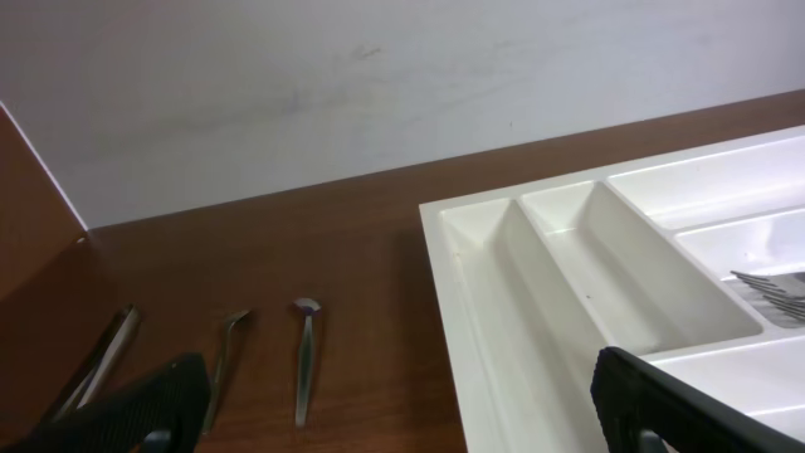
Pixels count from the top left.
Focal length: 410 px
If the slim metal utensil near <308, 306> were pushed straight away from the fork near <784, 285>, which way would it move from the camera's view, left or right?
left
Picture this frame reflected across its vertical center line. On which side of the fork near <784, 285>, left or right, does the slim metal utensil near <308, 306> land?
right
